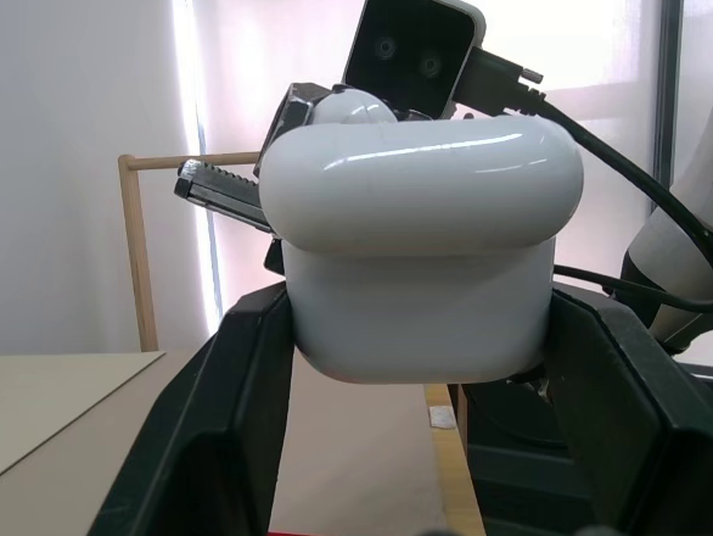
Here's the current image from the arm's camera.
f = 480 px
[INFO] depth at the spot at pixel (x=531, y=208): 3 in.
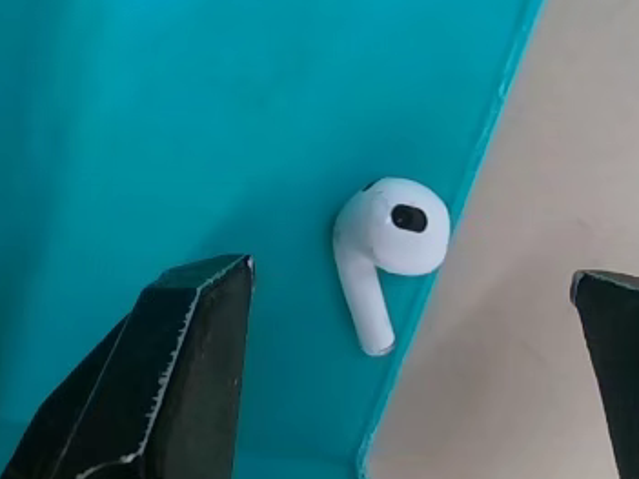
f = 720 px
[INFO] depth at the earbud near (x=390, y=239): 4 in.
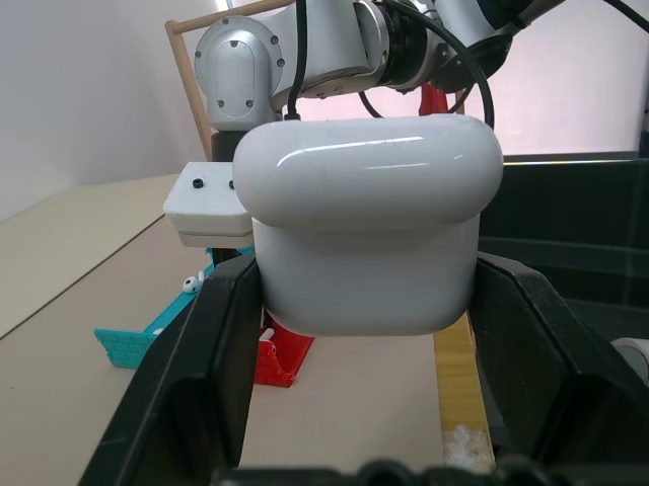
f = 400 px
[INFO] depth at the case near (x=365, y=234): 3 in.
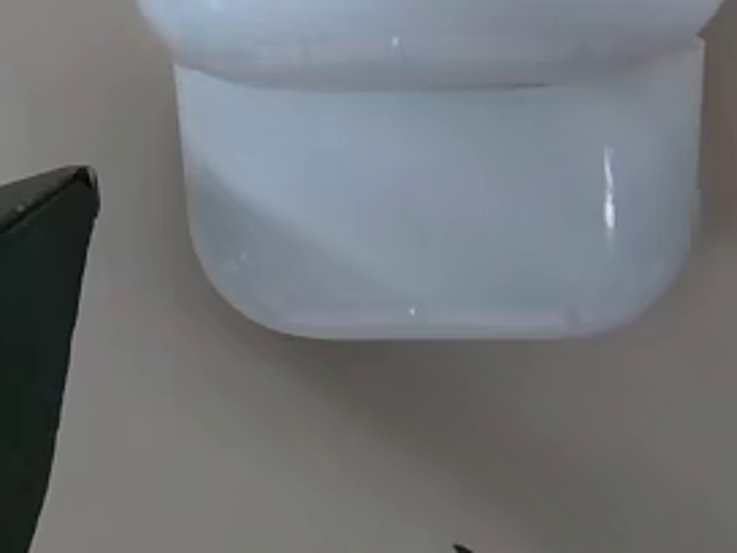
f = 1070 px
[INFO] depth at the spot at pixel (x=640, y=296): 4 in.
